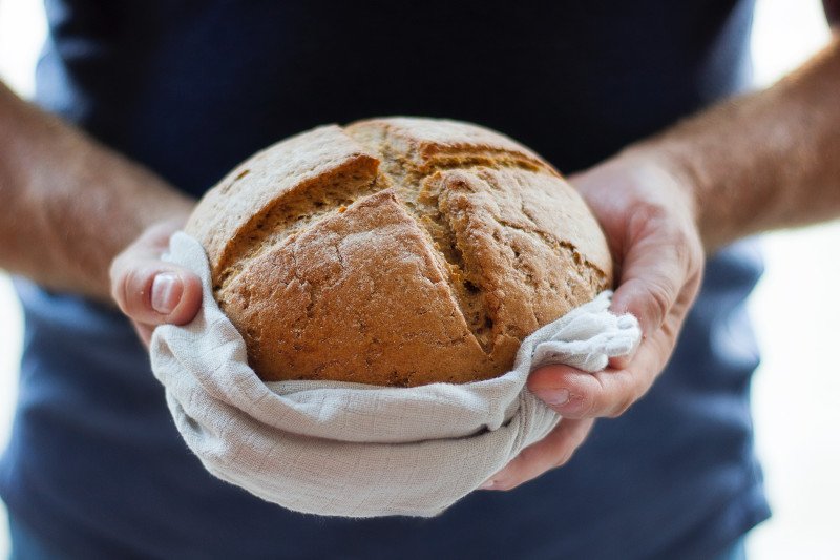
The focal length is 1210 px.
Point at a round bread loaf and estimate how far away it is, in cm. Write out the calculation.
Location: (397, 253)
Opposite edges: (208, 256), (605, 247)
Size in pixels = sqrt((605 - 208)^2 + (256 - 247)^2) = 397 px
Actual size ≈ 20.2 cm
Distance from the camera = focal length * actual size / size in pixels = 1210 * 20.2 / 397 = 61.6 cm
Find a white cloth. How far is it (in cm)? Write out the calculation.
Location: (361, 417)
Opposite edges: (172, 413), (630, 350)
Size in pixels = sqrt((630 - 172)^2 + (413 - 350)^2) = 462 px
Actual size ≈ 22.4 cm
Distance from the camera = focal length * actual size / size in pixels = 1210 * 22.4 / 462 = 58.7 cm
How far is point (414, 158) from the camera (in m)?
0.654
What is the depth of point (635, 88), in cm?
81.3
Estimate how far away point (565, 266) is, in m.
0.630
